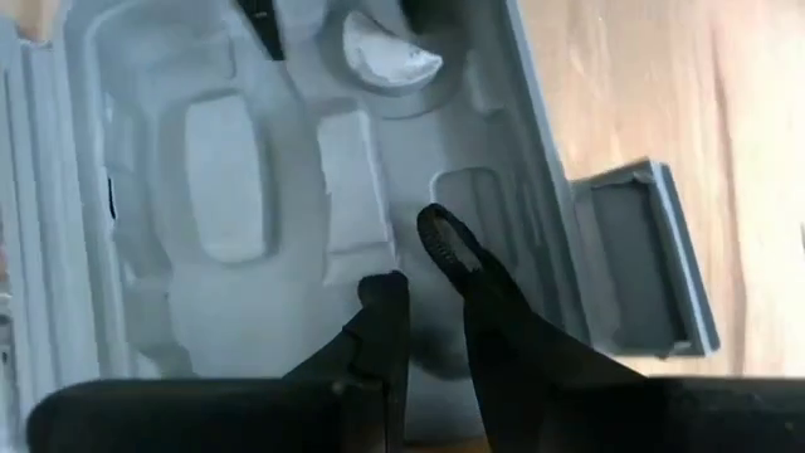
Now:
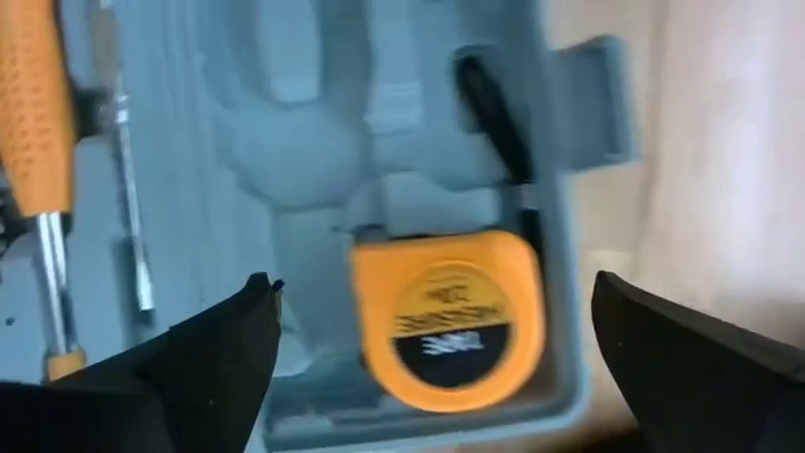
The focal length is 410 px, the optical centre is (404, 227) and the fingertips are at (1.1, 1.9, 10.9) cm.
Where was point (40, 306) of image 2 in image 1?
out of view
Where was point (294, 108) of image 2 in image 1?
[240, 265]
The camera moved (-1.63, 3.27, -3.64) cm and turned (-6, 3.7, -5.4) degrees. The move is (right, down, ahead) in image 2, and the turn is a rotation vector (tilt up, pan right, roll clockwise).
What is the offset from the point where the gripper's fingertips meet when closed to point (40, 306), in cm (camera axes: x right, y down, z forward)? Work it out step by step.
In image 1: out of view, so can't triangulate
Depth ~ 13.3 cm
Right of the camera ~ -12.0 cm
Down from the camera ~ 2.6 cm
Offset = (right, down, depth) - fingertips = (-12.0, 2.6, 13.3) - (1.1, 1.9, 10.9) = (-13.1, 0.7, 2.4) cm
Is that point where the fingertips would close? no
